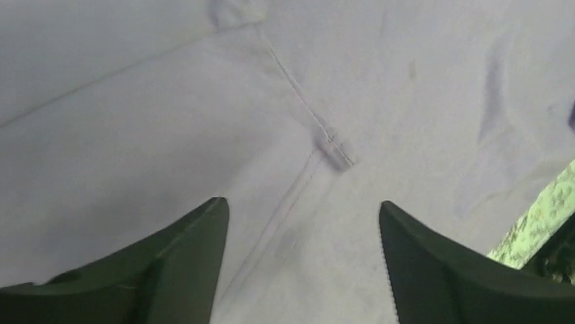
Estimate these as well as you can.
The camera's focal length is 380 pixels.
Relative to the jaws, the side-to-side position of the cloth near (308,74) is 3 mm right.
The range from the camera to the cloth near (308,74) is 197 mm.
